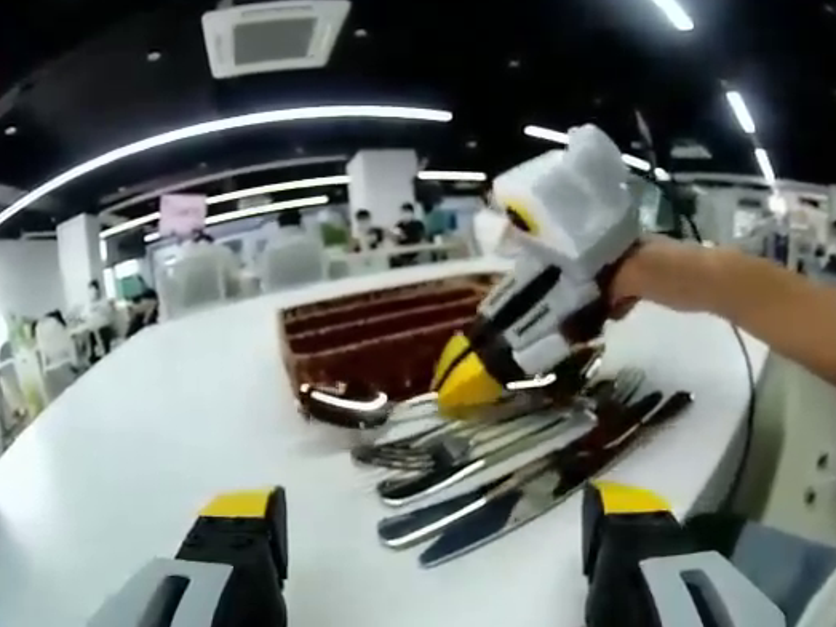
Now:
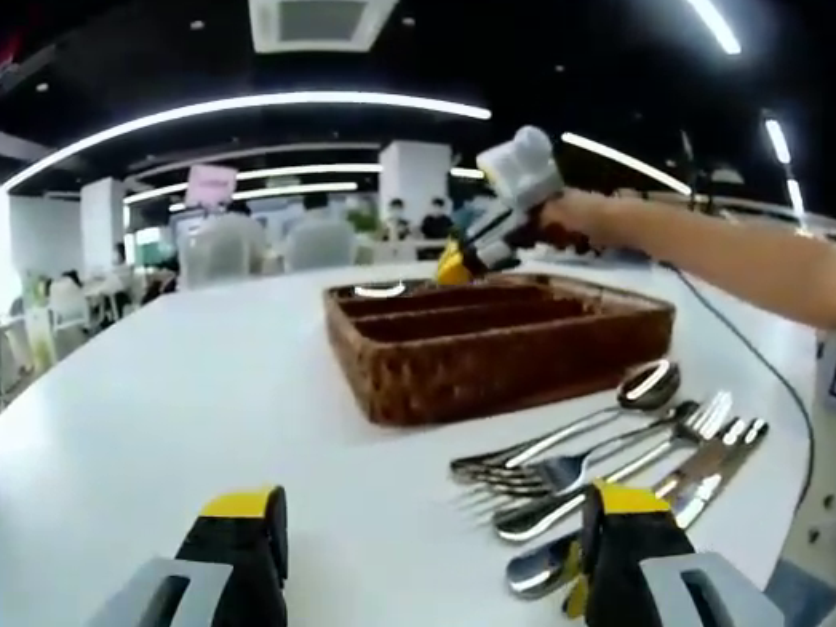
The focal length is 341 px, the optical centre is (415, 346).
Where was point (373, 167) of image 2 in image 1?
[341, 179]
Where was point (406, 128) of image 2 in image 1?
[370, 137]
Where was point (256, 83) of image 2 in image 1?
[218, 108]
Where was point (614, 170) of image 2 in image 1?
hidden
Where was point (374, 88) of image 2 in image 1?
[334, 102]
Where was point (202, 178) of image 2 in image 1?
[173, 207]
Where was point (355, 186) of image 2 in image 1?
[326, 199]
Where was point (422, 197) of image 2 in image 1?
[391, 204]
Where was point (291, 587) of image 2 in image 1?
hidden
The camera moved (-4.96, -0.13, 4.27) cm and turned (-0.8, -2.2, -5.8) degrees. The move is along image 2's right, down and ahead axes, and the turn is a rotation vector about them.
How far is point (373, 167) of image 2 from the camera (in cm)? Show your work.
Match in image 1: (341, 179)
Lens distortion: too large to triangulate
Estimated depth: about 385.7 cm
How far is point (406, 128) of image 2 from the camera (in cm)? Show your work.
Match in image 1: (370, 137)
Lens distortion: too large to triangulate
Estimated depth: about 340.9 cm
